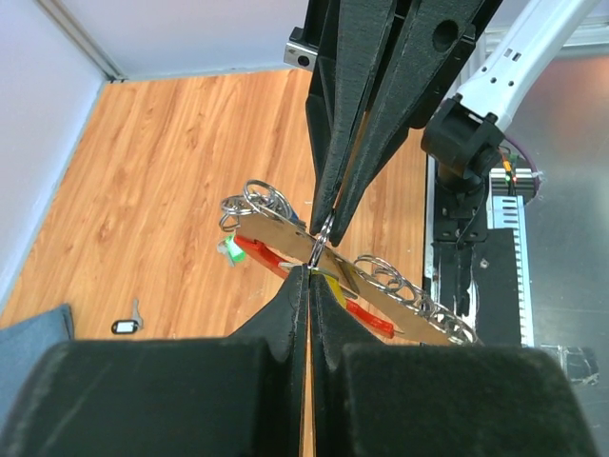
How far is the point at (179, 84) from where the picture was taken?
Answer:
About 30.9 in from the camera.
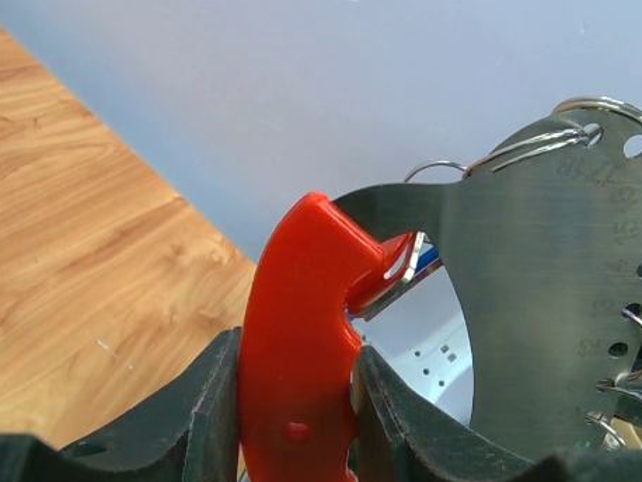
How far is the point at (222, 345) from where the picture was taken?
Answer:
About 5.2 in from the camera.
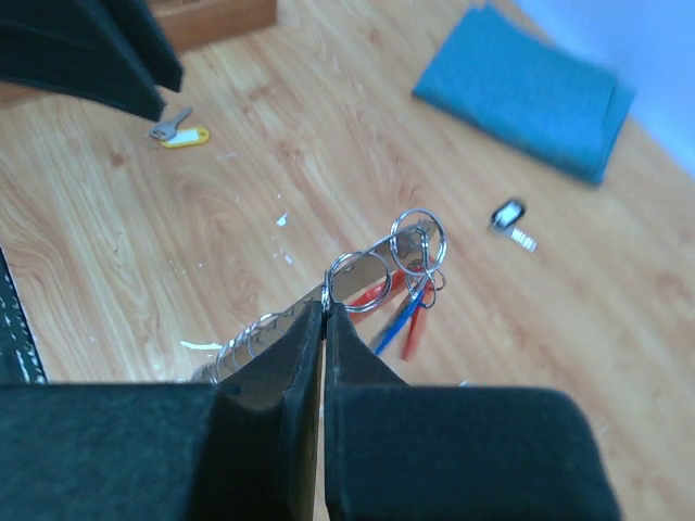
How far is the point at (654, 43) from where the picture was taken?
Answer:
About 20.5 in from the camera.
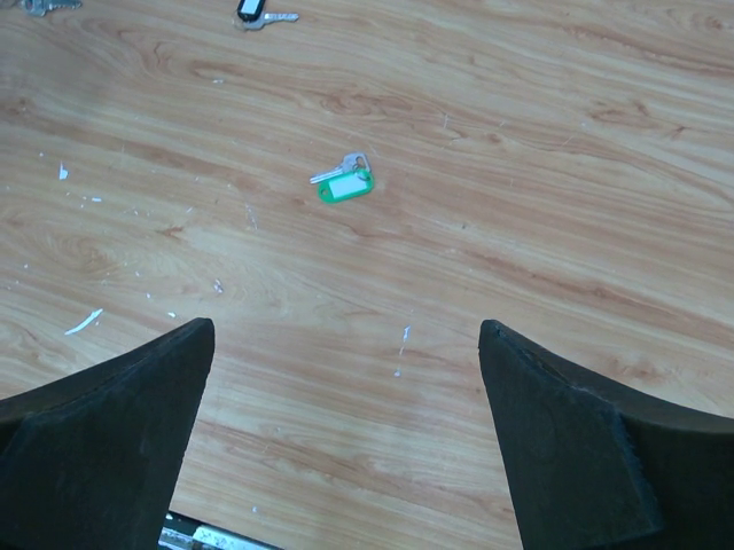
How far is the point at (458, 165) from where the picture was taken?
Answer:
About 15.5 in from the camera.
